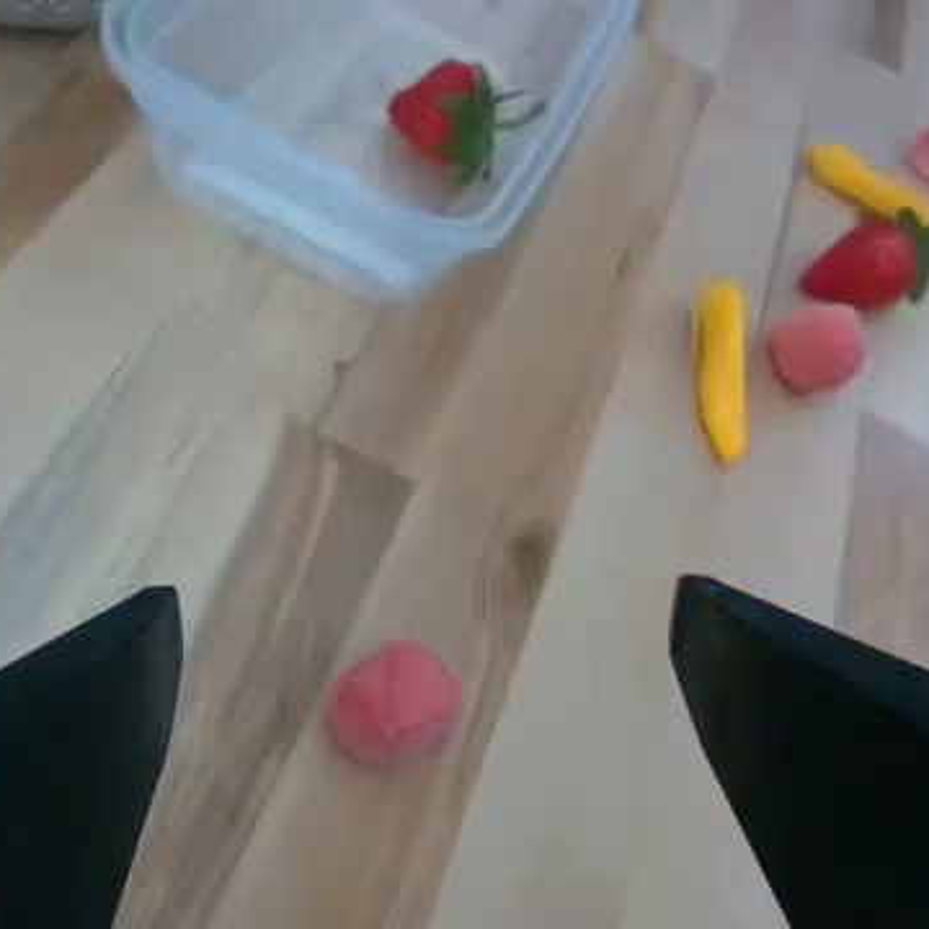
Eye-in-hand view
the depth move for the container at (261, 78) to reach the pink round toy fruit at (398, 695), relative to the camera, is closer
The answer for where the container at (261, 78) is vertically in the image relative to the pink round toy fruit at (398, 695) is up.
